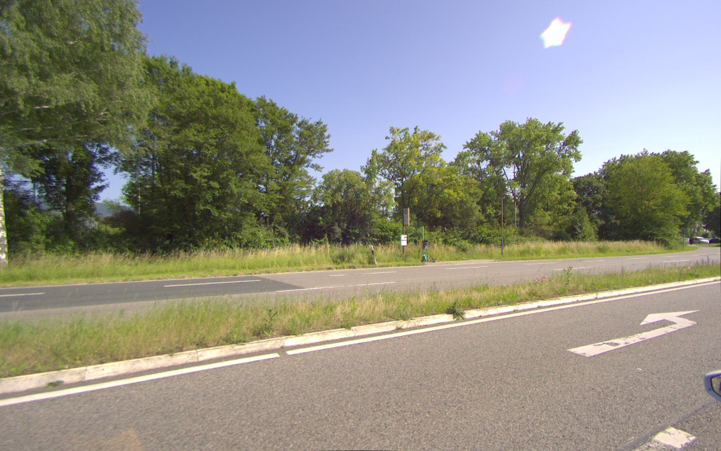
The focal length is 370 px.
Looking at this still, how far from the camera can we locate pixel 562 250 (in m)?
32.1

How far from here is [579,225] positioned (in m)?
57.3

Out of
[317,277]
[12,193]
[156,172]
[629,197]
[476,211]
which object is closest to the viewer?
[317,277]

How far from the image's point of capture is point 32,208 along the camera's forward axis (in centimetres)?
2120

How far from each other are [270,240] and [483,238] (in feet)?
84.2

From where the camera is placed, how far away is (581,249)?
33.9 metres

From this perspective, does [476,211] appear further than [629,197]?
No

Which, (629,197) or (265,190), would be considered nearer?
(265,190)

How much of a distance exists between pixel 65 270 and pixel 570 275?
17.9 m

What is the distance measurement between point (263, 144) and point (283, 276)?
1925 cm

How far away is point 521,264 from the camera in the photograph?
18.5m

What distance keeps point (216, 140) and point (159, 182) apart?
444cm

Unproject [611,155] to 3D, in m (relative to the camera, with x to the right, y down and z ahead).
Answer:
(49.43, -13.86, 73.61)

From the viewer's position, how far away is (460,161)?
44.2 metres

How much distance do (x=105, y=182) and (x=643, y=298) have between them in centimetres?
3212

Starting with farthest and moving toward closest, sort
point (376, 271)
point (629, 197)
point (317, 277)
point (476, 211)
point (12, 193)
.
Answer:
point (629, 197), point (476, 211), point (12, 193), point (376, 271), point (317, 277)

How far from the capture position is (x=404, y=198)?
138 ft

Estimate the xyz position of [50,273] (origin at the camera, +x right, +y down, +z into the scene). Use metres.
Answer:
(-12.14, 1.70, 14.35)

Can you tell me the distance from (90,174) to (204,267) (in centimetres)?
1458

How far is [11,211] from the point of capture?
801 inches

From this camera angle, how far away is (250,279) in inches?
530

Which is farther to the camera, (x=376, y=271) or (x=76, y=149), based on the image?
(x=76, y=149)

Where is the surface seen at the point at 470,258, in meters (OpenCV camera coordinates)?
(7.31, 1.98, 25.24)
